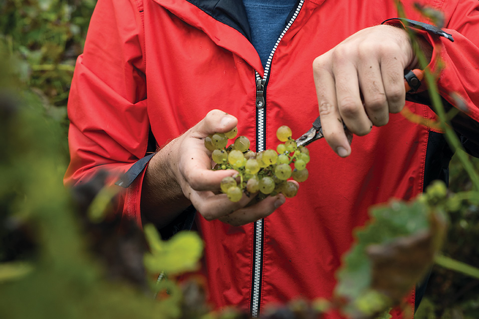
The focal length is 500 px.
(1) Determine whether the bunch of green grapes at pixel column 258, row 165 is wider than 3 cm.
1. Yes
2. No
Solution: 1
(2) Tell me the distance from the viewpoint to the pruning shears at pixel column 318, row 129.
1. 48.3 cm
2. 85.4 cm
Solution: 1
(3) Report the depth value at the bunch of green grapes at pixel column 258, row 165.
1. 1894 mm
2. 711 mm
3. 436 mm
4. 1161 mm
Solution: 3
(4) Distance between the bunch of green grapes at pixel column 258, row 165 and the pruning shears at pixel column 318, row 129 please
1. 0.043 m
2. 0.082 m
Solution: 2
